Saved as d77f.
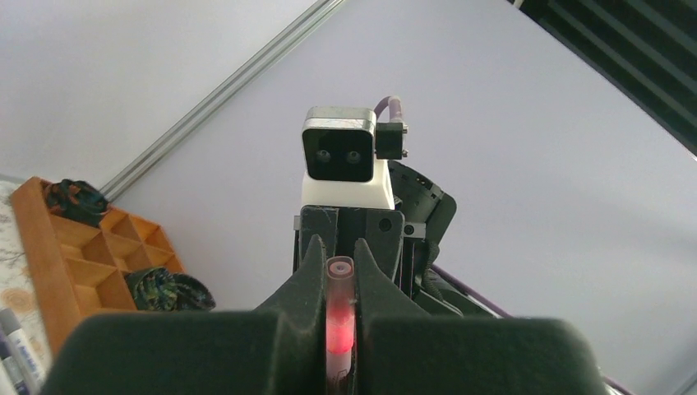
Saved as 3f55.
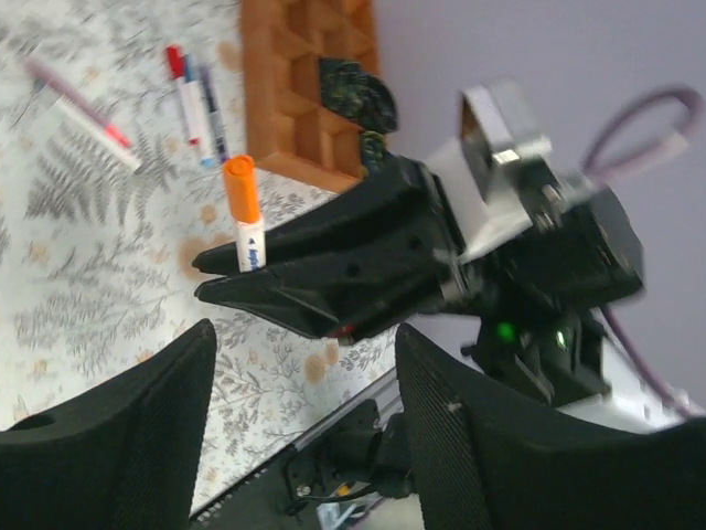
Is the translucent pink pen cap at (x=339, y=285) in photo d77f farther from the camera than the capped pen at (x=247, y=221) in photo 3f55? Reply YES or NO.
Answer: NO.
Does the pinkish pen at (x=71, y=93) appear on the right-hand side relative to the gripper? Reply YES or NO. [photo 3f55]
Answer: NO.
